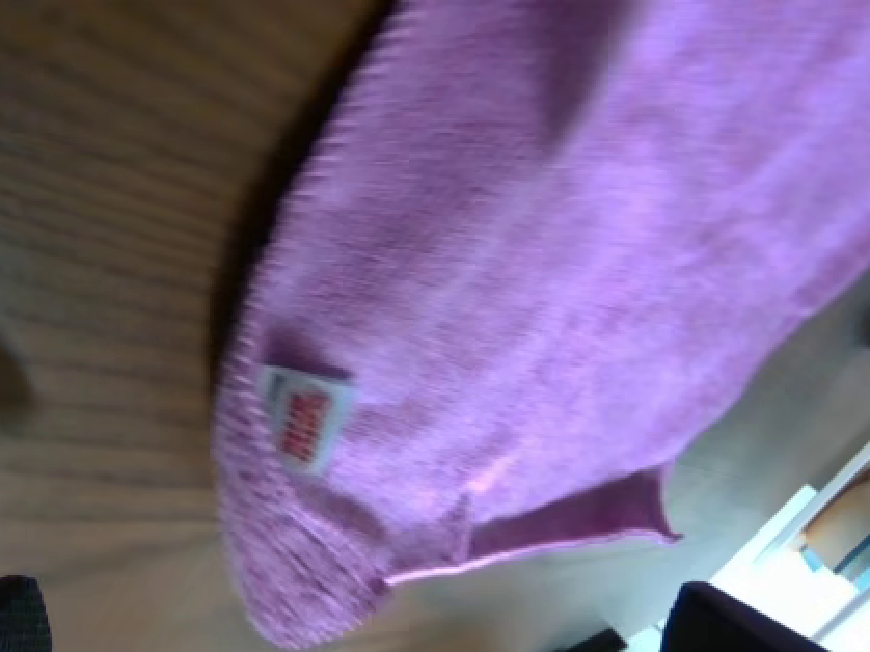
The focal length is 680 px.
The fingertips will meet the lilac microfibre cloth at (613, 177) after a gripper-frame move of 0.062 m right, 0.045 m up and 0.090 m forward.
